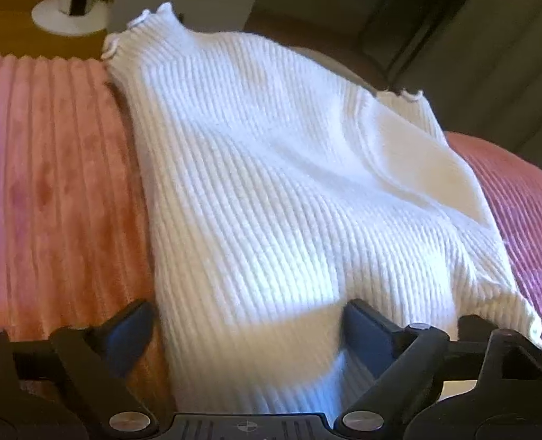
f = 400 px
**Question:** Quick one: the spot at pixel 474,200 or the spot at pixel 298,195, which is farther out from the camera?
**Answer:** the spot at pixel 474,200

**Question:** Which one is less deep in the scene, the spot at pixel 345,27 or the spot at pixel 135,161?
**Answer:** the spot at pixel 135,161

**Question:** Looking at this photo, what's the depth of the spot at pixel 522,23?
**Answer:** 946 mm

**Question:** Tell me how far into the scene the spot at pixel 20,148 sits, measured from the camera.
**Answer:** 162 mm

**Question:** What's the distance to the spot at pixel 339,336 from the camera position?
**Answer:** 132 mm

